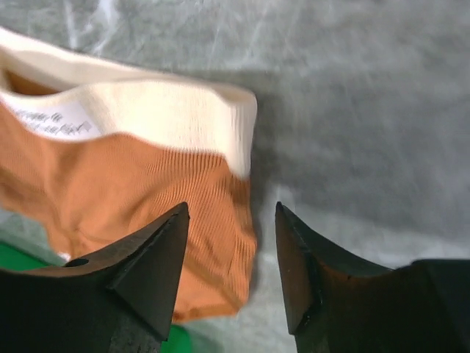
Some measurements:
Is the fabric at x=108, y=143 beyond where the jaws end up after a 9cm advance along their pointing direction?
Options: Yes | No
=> No
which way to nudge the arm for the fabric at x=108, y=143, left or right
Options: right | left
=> left
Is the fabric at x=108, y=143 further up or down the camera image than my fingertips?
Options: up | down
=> up
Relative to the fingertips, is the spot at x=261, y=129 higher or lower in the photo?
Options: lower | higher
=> higher
